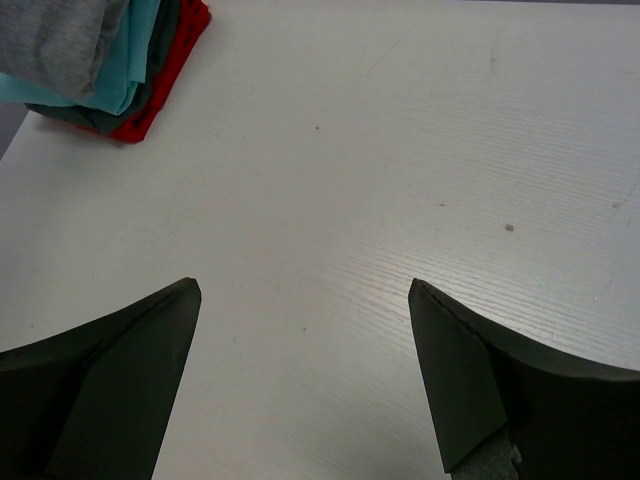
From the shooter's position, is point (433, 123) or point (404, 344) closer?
point (404, 344)

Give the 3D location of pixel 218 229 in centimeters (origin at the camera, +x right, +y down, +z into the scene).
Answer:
(-10.6, -1.7, 40.7)

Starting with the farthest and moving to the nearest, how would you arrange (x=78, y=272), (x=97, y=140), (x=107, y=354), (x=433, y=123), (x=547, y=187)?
(x=97, y=140) > (x=78, y=272) > (x=433, y=123) > (x=547, y=187) > (x=107, y=354)

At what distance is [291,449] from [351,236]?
184mm

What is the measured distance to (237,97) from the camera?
1.490 feet

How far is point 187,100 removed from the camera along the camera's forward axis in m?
0.48

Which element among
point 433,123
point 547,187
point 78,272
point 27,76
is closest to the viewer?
point 547,187

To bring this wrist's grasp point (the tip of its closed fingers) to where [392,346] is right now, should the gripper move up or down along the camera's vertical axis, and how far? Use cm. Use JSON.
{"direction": "down", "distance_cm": 6.3}

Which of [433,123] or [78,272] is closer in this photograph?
[433,123]

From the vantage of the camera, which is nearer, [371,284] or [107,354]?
[107,354]

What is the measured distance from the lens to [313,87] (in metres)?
0.42

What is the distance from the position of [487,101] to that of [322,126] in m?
0.16

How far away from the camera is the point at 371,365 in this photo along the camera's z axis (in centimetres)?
31.2

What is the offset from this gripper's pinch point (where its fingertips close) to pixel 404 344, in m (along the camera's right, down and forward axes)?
(0.072, 0.061, 0.158)

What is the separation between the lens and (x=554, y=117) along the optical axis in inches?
12.54

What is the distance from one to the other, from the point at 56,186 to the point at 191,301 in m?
0.51

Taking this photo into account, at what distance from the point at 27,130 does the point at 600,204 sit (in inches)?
29.27

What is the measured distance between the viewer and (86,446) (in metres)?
0.08

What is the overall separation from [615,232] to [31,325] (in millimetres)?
599

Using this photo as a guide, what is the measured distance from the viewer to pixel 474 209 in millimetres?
320

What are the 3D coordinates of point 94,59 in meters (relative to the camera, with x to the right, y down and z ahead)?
(-0.239, -0.198, 0.410)

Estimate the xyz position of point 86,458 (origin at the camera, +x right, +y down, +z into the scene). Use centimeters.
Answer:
(-4.8, 4.4, 8.0)

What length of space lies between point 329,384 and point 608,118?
12.02 inches

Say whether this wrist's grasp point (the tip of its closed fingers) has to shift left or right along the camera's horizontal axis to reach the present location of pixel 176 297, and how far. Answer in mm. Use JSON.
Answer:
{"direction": "left", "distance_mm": 40}

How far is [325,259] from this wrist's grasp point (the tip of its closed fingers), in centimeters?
20.4

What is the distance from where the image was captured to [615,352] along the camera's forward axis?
25.8 cm

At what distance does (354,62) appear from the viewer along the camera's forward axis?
40.9 centimetres
